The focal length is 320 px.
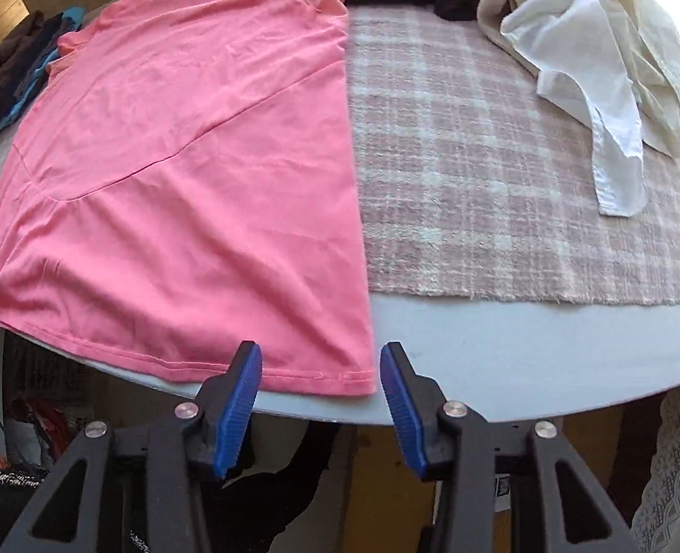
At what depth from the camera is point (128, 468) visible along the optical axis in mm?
61

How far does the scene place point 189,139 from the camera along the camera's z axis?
0.680 ft

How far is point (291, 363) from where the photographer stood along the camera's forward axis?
0.166 meters

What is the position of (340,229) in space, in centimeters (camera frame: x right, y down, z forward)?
(0.0, -2.7, 18.2)

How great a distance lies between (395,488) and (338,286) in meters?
0.580

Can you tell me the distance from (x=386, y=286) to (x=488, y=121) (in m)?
0.156

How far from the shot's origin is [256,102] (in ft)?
0.685

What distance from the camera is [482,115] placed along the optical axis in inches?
8.21

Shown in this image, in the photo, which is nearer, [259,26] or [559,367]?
[559,367]

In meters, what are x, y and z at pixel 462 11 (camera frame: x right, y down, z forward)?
(0.137, -0.276, 0.232)

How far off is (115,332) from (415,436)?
195 mm

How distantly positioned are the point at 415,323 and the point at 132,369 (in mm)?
178

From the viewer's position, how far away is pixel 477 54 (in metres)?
0.224

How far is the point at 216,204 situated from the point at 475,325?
6.89 inches

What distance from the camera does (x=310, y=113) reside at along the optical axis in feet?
0.664

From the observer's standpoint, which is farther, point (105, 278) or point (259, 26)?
point (259, 26)

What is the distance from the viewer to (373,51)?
8.85 inches

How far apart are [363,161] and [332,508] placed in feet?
2.571

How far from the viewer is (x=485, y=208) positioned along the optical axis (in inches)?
7.50

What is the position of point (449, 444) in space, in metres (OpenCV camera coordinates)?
(0.029, 0.044, 0.072)
